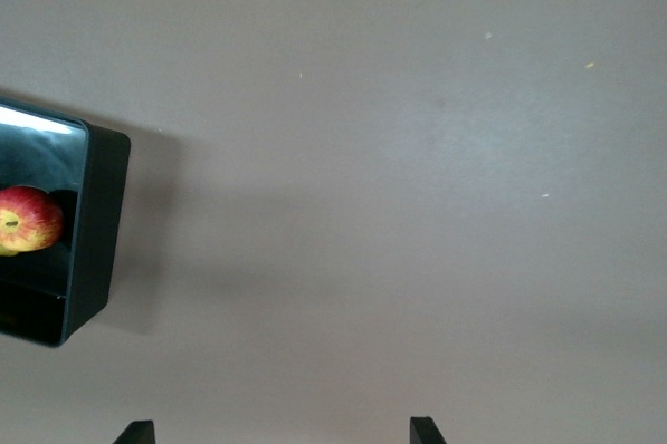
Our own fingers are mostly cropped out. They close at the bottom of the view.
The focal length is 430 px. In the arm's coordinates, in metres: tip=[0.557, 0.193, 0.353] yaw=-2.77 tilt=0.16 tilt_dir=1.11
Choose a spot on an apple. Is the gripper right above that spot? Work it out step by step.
Apple: pixel (22, 216)
Where the gripper would land: (335, 253)
Gap right in the picture ≈ -0.334 m
Gap up in the picture ≈ 0.051 m
Picture right, in the arm's axes = (cos(yaw), sin(yaw)) = (cos(-2.77), sin(-2.77)) = (-0.932, -0.363)
Picture up, in the arm's axes = (-sin(yaw), cos(yaw)) = (0.363, -0.932)
Move = gap right × picture right + gap up × picture up = -0.334 × (-0.932, -0.363) + 0.051 × (0.363, -0.932) = (0.330, 0.074) m
Target = tip + move = (0.557, 0.193) + (0.330, 0.074) = (0.887, 0.267) m
Distance to move = √(0.330² + 0.074²) = 0.338 m
Lined up (within 0.02 m)? 0.338 ≥ 0.02, so no
